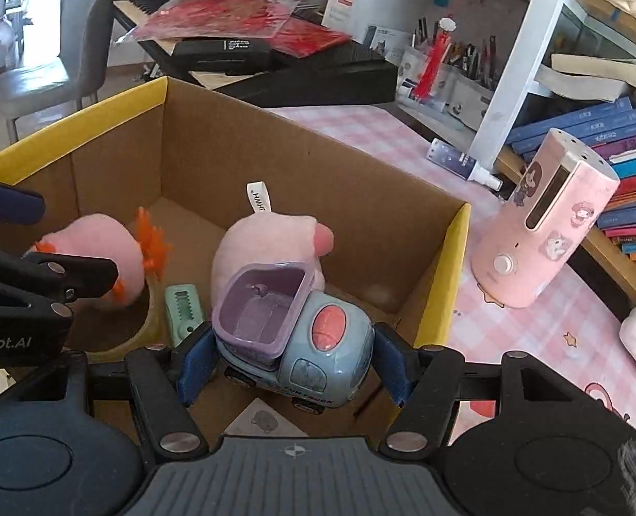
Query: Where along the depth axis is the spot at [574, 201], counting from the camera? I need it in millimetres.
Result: I'd say 257 mm.
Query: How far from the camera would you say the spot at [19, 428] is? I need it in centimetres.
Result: The depth is 4.7 cm.
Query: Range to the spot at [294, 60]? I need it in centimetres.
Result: I'd say 56.0 cm.
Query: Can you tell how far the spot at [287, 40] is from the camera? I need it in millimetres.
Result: 596 mm from the camera.
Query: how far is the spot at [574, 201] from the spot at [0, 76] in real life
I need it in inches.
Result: Just about 70.3 in.
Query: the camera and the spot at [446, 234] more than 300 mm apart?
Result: no
